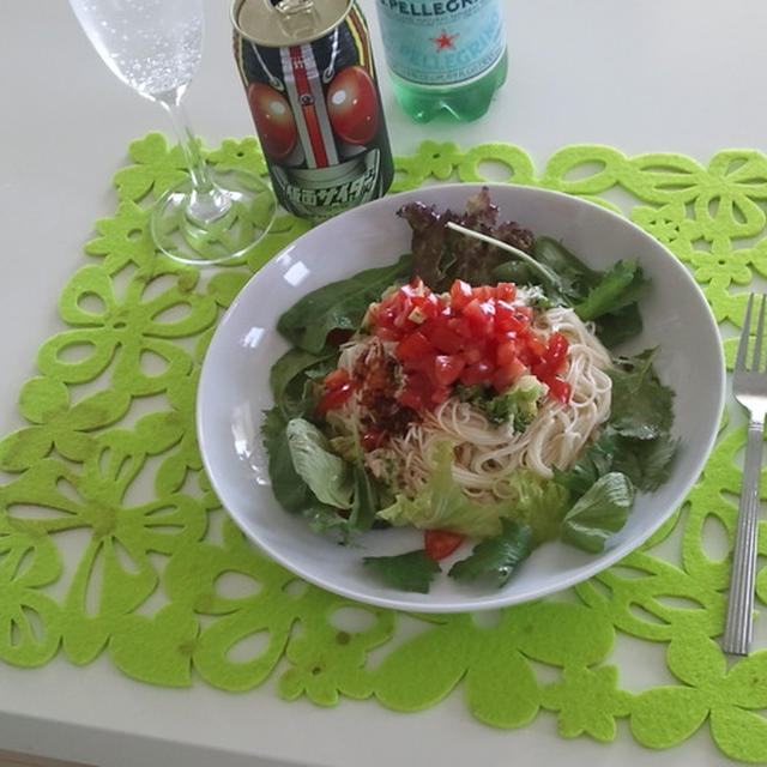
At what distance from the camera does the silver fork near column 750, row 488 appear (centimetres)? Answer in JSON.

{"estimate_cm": 70.8}

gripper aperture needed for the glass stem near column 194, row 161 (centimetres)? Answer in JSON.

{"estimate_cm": 1.0}

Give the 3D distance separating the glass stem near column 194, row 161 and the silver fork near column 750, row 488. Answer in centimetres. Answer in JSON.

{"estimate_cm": 35.4}

